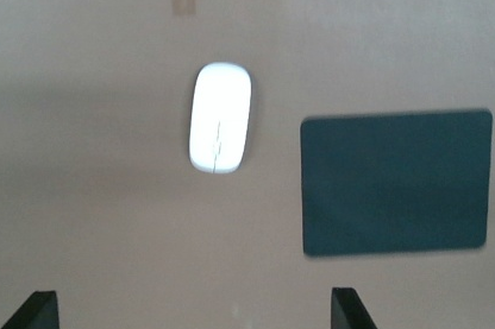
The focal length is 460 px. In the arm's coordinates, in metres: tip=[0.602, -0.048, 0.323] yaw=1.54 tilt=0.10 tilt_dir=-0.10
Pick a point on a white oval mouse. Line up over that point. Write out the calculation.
White oval mouse: pixel (224, 83)
Going straight down, the gripper lands at: (218, 126)
Gap right in the image ≈ 0.007 m
Gap up in the image ≈ 0.043 m
Image right, in the arm's axes = (cos(yaw), sin(yaw)) = (cos(1.54), sin(1.54)) = (0.031, 1.000)
Image up, in the arm's axes = (-sin(yaw), cos(yaw)) = (-1.000, 0.031)
Move = gap right × image right + gap up × image up = 0.007 × (0.031, 1.000) + 0.043 × (-1.000, 0.031) = (-0.043, 0.008) m
New position = tip + move = (0.602, -0.048) + (-0.043, 0.008) = (0.559, -0.040) m
Length of the move = √((-0.043)² + 0.008²) = 0.044 m
Lined up already (within 0.02 m)? 0.044 ≥ 0.02, so no
